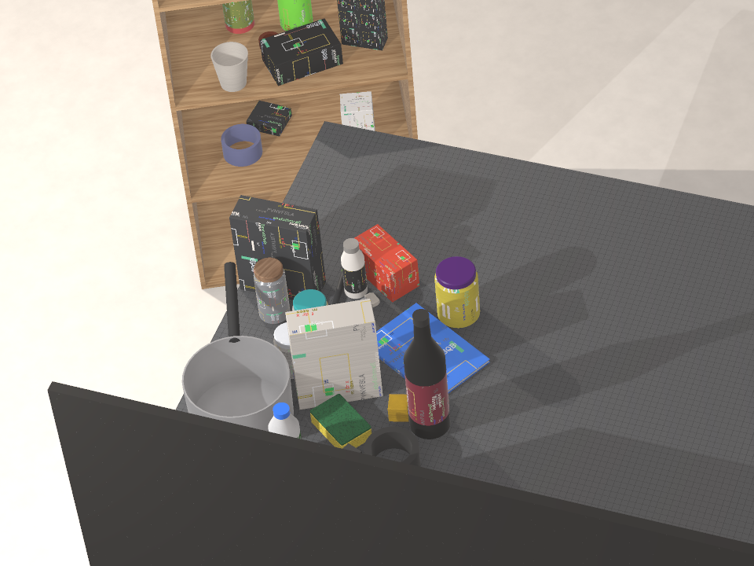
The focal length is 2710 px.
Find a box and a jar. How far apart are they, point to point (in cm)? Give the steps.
Box: pixel (278, 241), depth ≈ 516.6 cm
Jar: pixel (457, 292), depth ≈ 512.2 cm
Difference in the image plane ≈ 35.3 cm
Depth difference = 516.6 - 512.2 = 4.4 cm
Straight-line distance = √(difference in the image plane² + depth difference²) = √(35.3² + 4.4²) = 35.6 cm
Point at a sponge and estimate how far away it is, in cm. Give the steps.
Position in the image: (340, 422)
Edges: (321, 403), (360, 444)
Apparent size = √((360 - 321)² + (444 - 403)²) = 57 px
Physical size ≈ 11.1 cm
Distance from the camera = focal length × physical size / apparent size = 2710 × 11.1 / 57 = 527.7 cm
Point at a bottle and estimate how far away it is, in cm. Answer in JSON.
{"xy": [353, 270], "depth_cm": 521.2}
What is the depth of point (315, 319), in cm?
495.6
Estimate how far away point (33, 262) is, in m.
6.466
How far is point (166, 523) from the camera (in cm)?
469.6
